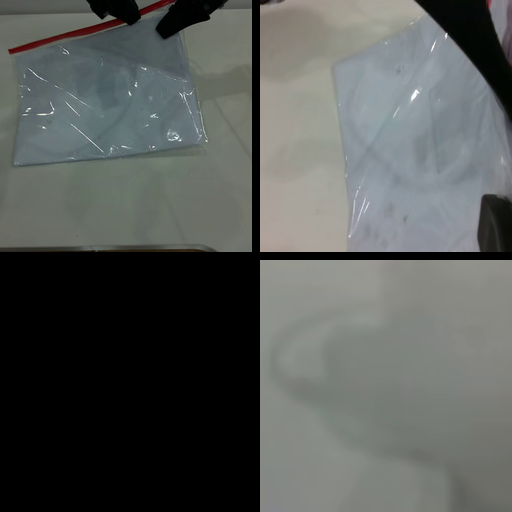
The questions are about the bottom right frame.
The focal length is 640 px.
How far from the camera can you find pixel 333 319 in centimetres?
34.1

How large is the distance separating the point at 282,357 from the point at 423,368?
0.073m

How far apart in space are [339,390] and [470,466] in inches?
2.98

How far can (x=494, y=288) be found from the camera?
34.5cm

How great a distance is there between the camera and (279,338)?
1.105 ft

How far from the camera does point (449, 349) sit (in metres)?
0.332

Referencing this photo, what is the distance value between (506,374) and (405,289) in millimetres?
70

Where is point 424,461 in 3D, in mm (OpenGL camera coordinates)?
(19, -36, -309)

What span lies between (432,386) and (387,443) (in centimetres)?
3.7

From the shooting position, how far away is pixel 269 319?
1.120 feet

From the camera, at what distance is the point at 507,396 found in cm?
32.2

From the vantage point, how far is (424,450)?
0.311 meters

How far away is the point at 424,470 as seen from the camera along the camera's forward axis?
1.007 ft

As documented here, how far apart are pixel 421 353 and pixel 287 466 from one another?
0.089m

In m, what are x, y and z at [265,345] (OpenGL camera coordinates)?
(-0.063, 0.022, -0.336)

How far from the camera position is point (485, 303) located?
342mm

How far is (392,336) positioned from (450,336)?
30 mm

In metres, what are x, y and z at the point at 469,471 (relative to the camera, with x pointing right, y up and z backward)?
(0.040, -0.041, -0.305)
